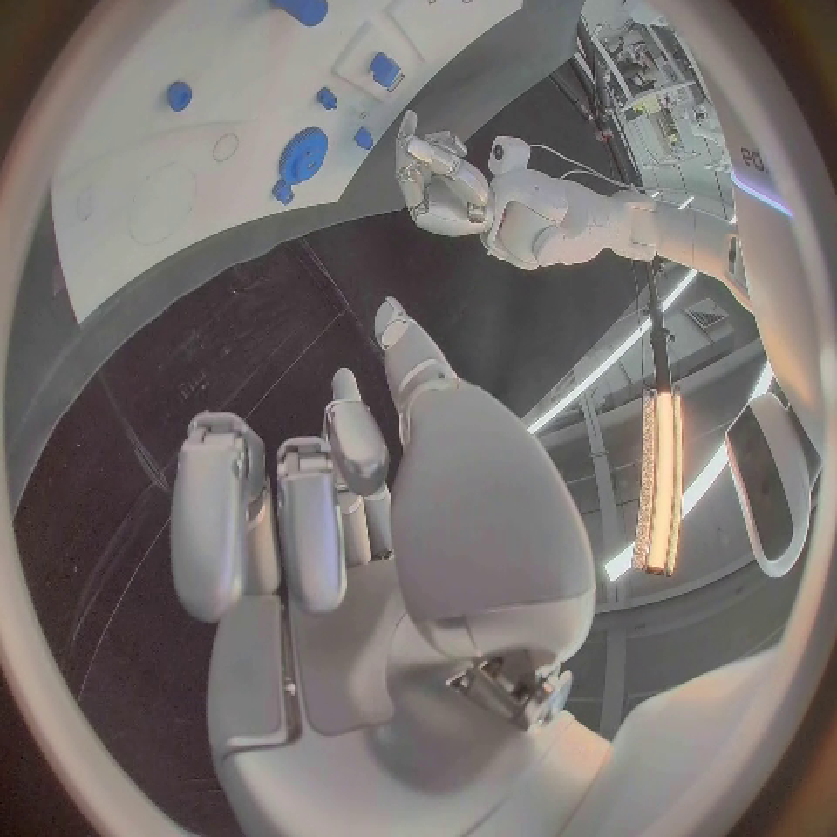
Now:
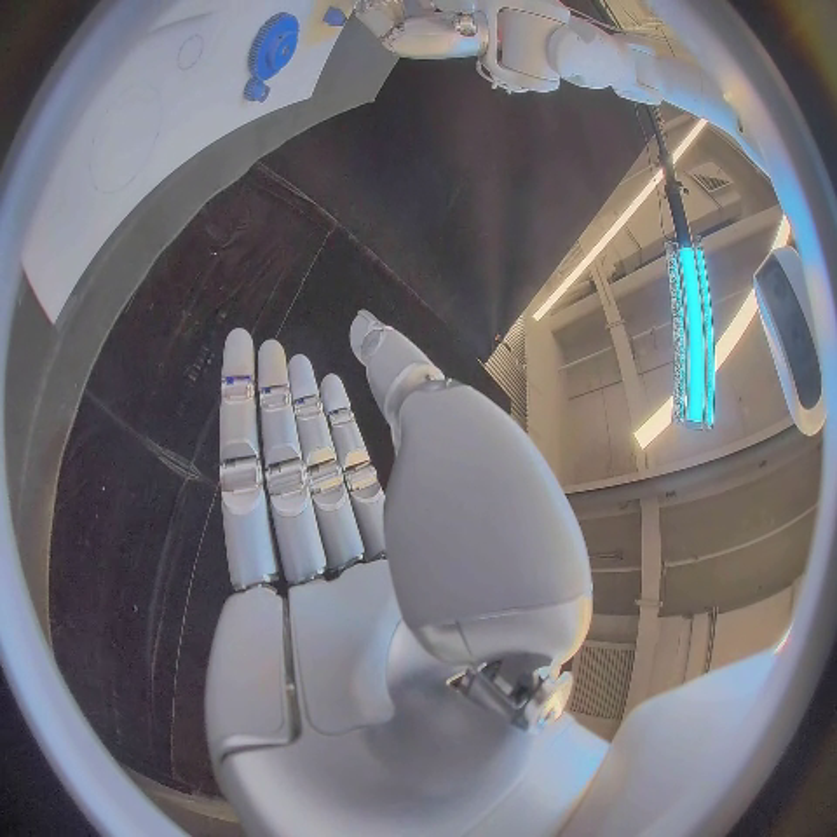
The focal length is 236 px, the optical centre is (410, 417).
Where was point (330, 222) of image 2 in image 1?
[342, 304]
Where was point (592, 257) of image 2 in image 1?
[584, 386]
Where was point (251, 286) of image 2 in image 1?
[258, 337]
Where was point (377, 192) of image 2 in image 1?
[389, 290]
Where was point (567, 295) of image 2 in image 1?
[556, 420]
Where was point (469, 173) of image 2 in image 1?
[475, 294]
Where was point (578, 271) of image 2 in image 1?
[569, 397]
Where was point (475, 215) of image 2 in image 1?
[474, 334]
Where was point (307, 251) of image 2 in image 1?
[315, 324]
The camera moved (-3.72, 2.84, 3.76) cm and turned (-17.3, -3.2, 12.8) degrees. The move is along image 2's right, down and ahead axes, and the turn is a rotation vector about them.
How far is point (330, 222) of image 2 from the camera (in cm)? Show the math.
Match in image 1: (342, 304)
Lens distortion: too large to triangulate
Depth: about 77.5 cm
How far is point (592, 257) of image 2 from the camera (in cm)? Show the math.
Match in image 1: (584, 386)
Lens distortion: too large to triangulate
Depth: about 164.0 cm
